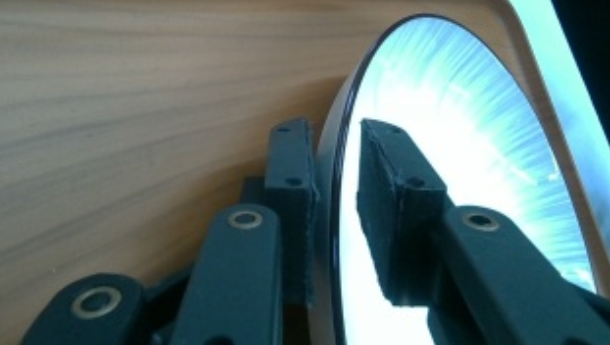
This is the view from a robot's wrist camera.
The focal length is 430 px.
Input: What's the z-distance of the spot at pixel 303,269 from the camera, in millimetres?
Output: 80 millimetres.
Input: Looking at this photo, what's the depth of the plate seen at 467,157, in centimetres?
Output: 19.4 centimetres.
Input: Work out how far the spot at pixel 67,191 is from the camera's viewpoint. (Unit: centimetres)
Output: 8.1 centimetres.
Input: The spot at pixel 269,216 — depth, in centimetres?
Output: 7.3 centimetres.
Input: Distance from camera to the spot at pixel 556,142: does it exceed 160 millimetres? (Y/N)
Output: Y.
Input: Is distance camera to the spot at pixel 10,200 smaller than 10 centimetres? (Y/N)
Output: Y.
